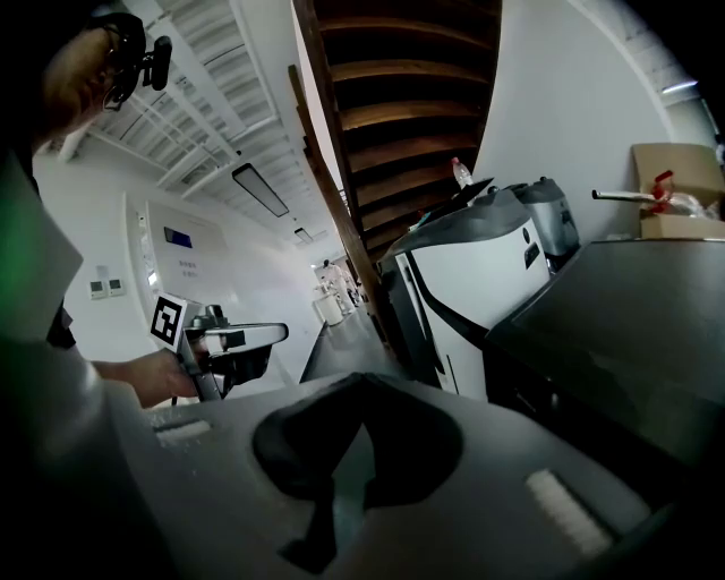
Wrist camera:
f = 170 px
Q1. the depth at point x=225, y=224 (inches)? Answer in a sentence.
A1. The range from the camera to point x=225, y=224 is 65.3 in.

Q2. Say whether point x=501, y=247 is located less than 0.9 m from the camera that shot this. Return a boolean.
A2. true

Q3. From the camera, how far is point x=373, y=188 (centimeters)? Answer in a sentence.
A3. Measured from the camera, point x=373, y=188 is 126.3 cm away.

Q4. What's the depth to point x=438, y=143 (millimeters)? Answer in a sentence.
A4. The distance from the camera to point x=438, y=143 is 1045 mm.

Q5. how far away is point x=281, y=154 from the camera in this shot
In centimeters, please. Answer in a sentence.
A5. Seen from the camera, point x=281, y=154 lies at a depth of 157.8 cm.

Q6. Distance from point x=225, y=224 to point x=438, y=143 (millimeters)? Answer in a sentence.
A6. The 3D distance between point x=438, y=143 and point x=225, y=224 comes to 2357 mm.

